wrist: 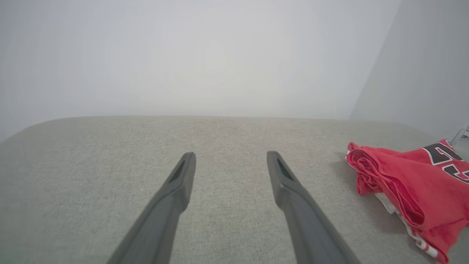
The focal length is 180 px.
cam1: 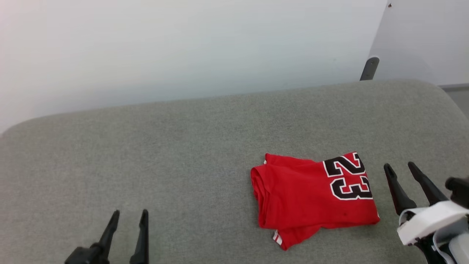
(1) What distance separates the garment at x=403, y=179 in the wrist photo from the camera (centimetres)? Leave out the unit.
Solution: 22.2
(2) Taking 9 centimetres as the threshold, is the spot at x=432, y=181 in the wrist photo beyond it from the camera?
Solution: Yes
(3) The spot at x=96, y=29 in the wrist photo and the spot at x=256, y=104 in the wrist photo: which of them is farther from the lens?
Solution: spot at x=256, y=104 in the wrist photo
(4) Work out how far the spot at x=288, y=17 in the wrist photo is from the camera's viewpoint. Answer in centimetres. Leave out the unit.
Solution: 52.0
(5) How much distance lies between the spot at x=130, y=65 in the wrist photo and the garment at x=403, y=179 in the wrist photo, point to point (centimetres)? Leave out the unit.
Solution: 63.6
